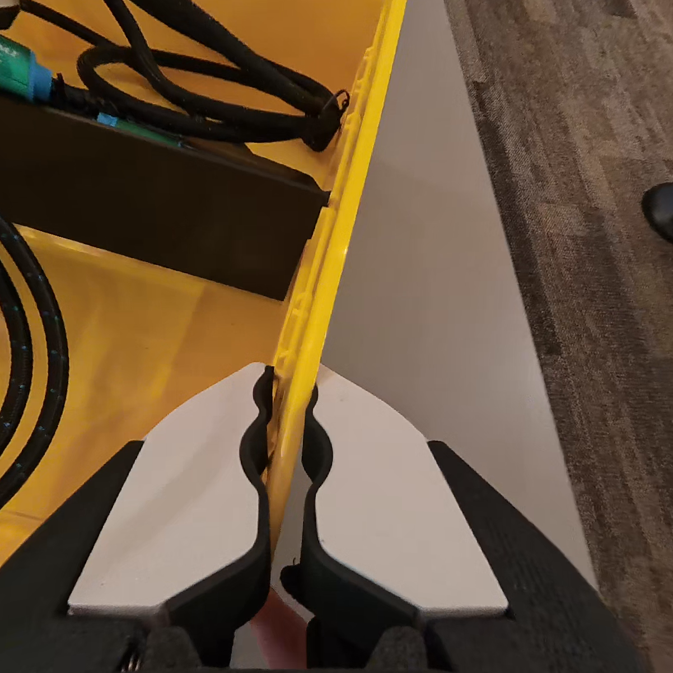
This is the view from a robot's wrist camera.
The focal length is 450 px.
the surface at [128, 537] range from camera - 67 millimeters.
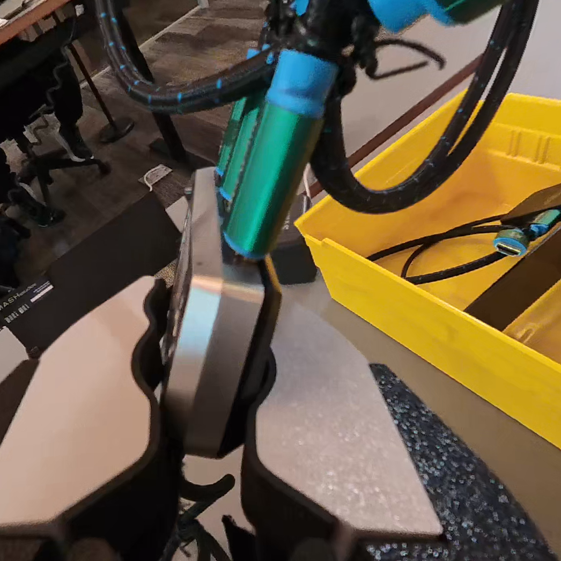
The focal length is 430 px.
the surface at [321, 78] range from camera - 71 millimeters.
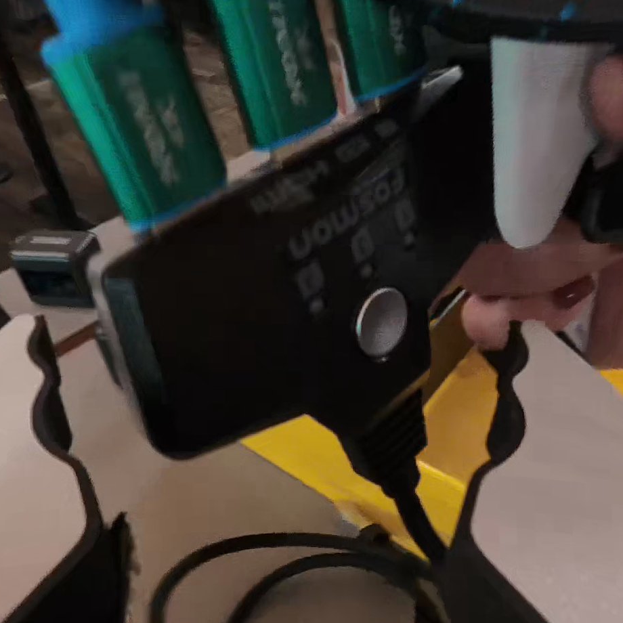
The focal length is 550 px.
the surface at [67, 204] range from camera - 2045 millimeters.
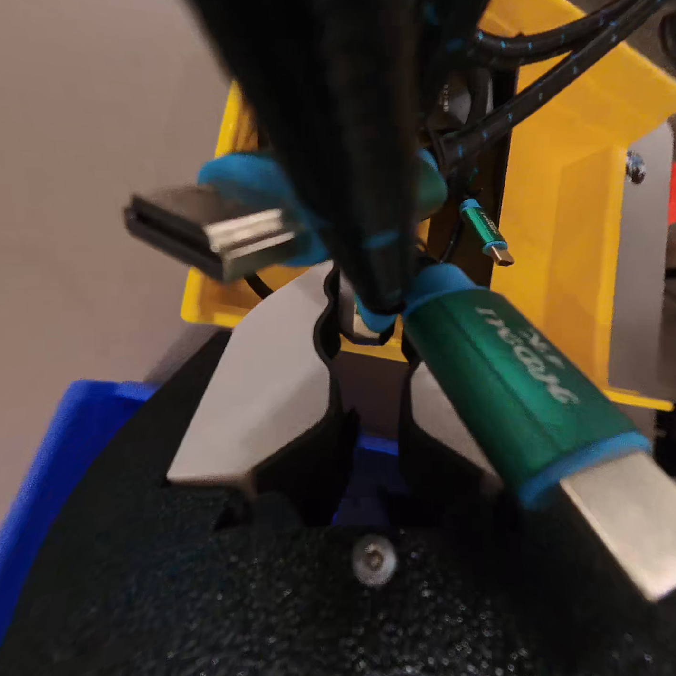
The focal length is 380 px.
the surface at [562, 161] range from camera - 312 millimeters.
